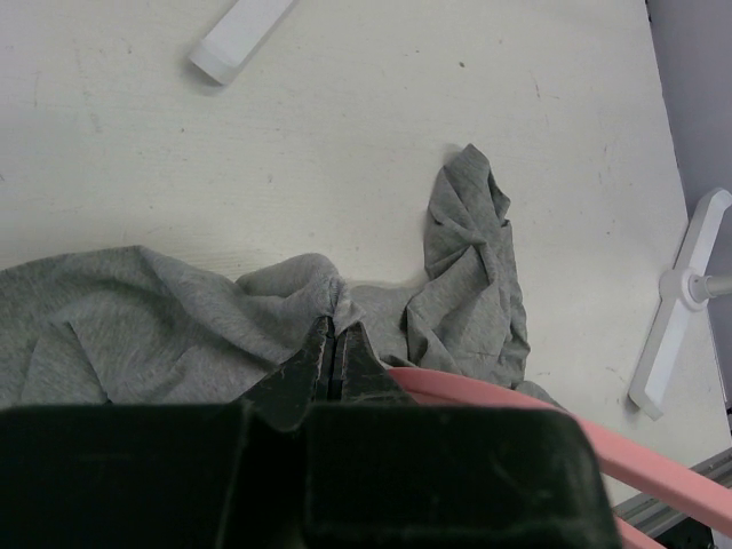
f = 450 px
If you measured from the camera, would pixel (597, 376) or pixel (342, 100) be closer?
Pixel (342, 100).
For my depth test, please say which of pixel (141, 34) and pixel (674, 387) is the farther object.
Pixel (674, 387).
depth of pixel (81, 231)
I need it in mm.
About 283 mm.
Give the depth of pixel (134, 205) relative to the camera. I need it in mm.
About 299 mm.
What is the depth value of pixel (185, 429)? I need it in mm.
About 34 mm.
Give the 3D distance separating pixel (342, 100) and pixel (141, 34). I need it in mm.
About 159 mm.
